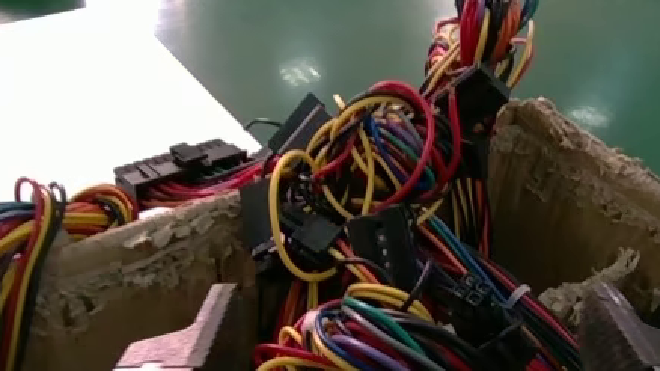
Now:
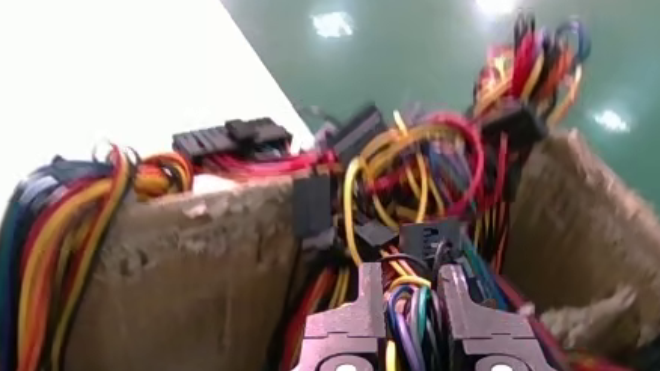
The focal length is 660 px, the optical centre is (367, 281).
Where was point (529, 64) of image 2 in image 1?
[475, 23]
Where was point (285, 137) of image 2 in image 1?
[238, 156]
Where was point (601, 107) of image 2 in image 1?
[578, 103]
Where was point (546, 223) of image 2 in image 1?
[529, 200]
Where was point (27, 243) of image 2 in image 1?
out of view
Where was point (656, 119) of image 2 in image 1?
[631, 105]
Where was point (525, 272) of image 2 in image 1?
[516, 256]
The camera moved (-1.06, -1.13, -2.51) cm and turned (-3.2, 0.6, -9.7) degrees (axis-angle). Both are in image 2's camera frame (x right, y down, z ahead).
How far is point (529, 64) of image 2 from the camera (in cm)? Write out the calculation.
Match in image 1: (475, 23)
Lens distortion: small
Without the rotation = (475, 23) rotated by (3.2, -0.6, 9.7) degrees = (516, 2)
Disparity in y = 2 - 64 = -62 px
Pixels from centre = 2 - 281 = -279 px
Depth = (focal length * move down - pixels from centre * move ahead) / disparity = (660 * (-1.13) - (-279) * (-2.51)) / (-62) = (-745.8 - 700.29) / (-62) = -1446.09 / (-62) = 23.3 cm
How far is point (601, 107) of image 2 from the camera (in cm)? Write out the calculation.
Match in image 1: (578, 103)
Lens distortion: small
Without the rotation = (578, 103) rotated by (3.2, -0.6, 9.7) degrees = (604, 102)
Disparity in y = 102 - 107 = -5 px, too small to triangulate
Estimated depth: about 201.7 cm
